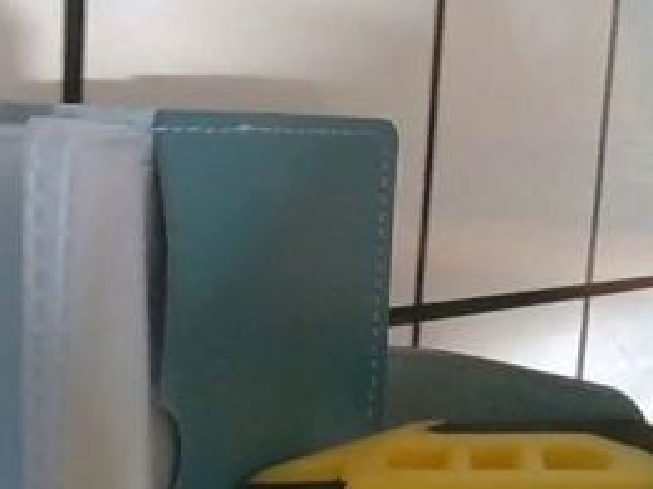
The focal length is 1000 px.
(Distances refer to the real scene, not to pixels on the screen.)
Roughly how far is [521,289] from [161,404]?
144 millimetres

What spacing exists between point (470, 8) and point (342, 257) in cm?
8.5

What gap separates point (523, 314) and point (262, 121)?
13.6 centimetres

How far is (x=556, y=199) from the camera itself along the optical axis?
0.896ft

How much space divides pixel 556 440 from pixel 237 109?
73mm

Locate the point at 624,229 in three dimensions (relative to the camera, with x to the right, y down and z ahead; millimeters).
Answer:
(87, -4, 319)

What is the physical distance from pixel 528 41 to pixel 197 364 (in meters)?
0.144

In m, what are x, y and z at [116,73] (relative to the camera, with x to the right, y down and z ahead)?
(-0.029, -0.024, 0.137)

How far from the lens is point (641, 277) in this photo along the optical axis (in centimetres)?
34.0

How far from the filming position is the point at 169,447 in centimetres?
13.8

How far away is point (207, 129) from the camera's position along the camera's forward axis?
13.5 centimetres

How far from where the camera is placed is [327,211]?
0.158 metres

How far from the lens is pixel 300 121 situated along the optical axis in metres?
0.151

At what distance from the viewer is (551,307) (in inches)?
10.94

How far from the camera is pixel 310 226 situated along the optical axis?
15.5cm

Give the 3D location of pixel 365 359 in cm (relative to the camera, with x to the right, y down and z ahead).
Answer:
(0.6, 2.0, 17.3)

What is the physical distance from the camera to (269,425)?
0.155 metres
